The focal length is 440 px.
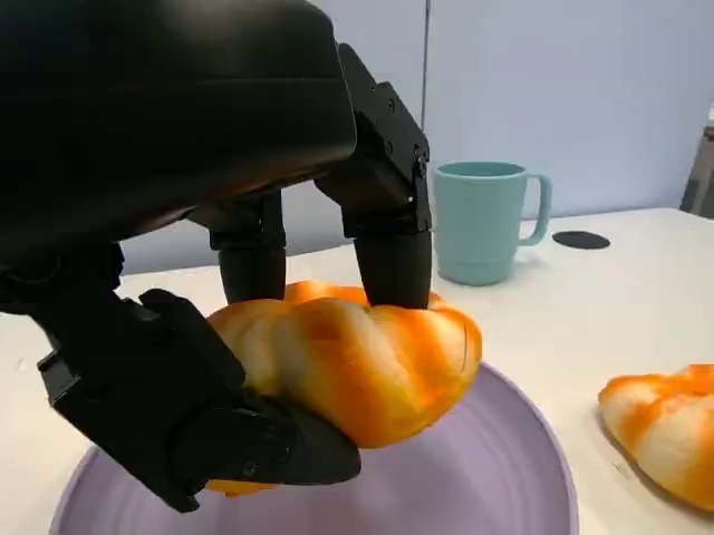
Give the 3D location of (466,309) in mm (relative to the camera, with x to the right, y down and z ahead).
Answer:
(75, 29, 316)

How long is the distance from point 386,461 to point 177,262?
32.1 cm

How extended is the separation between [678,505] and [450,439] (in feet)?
0.298

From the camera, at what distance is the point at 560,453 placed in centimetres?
16.4

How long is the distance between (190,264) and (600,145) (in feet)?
1.499

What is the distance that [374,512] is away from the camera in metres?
0.169

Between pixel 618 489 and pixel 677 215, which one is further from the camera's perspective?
pixel 677 215

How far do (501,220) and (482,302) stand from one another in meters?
0.064

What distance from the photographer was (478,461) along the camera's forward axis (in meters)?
0.185

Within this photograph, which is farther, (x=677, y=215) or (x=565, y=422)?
(x=677, y=215)

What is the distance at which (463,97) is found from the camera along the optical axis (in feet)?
1.417

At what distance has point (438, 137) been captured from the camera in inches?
17.53

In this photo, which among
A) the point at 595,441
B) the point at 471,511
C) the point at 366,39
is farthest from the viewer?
the point at 366,39

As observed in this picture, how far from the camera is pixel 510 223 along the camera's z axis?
33.2 cm

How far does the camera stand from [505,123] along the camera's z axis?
1.482 ft

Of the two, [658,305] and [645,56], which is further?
[645,56]

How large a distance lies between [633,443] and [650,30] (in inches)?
17.42

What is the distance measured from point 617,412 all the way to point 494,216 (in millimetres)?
169

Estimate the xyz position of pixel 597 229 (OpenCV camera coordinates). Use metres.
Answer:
(0.243, -0.042, 0.453)

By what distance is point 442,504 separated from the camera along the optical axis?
6.71 inches

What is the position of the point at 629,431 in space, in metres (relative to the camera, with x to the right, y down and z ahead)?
(0.114, 0.070, 0.185)

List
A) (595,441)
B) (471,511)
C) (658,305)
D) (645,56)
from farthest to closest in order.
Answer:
1. (645,56)
2. (658,305)
3. (595,441)
4. (471,511)

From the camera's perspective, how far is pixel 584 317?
0.300 m
